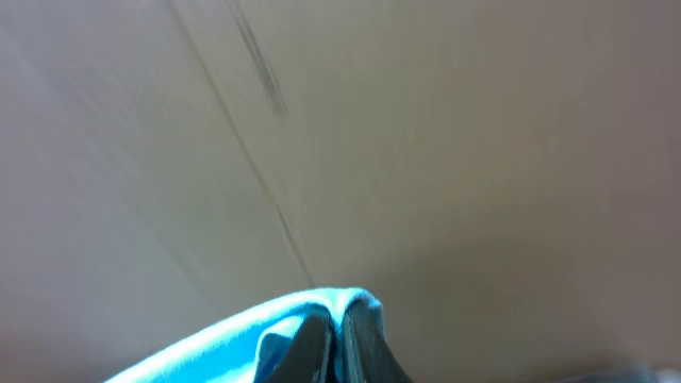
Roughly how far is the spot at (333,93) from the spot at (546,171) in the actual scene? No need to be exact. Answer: 0.22 meters.
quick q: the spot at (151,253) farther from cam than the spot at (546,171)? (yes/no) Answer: Yes.
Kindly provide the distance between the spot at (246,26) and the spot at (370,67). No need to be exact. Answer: 0.11 meters.
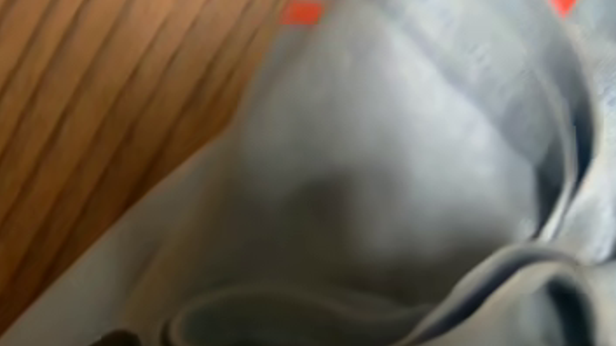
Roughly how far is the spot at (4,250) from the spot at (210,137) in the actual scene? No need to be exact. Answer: 0.06 meters.
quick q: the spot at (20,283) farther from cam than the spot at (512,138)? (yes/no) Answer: Yes.
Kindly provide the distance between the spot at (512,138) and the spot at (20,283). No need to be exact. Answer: 0.12 meters.
